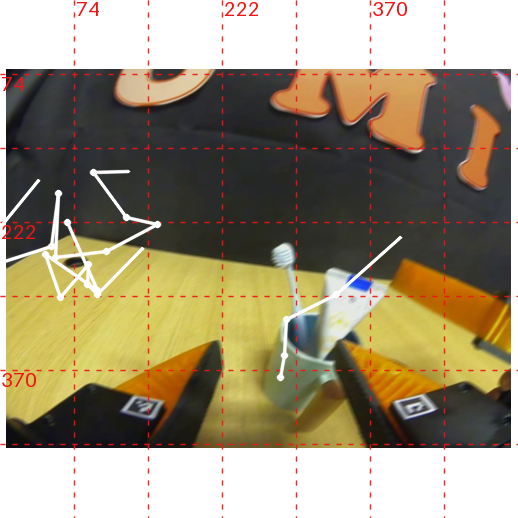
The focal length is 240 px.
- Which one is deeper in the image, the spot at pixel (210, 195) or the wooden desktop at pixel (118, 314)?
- the spot at pixel (210, 195)
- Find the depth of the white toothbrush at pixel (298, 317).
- around 219 millimetres
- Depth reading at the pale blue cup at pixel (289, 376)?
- around 196 millimetres
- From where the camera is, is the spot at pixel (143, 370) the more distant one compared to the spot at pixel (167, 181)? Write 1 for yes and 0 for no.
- 0
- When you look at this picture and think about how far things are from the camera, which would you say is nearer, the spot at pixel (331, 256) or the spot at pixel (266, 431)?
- the spot at pixel (266, 431)
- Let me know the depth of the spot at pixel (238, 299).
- around 436 millimetres
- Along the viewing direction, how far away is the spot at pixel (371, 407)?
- around 70 millimetres
